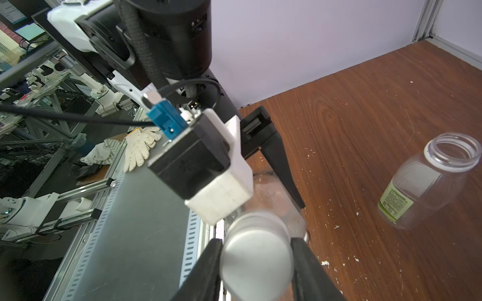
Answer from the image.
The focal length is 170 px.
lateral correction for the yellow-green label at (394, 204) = right
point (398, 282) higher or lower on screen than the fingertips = lower
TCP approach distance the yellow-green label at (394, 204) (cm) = 15
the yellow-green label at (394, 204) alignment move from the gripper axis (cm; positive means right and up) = (23, -10)
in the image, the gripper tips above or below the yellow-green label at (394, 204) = below
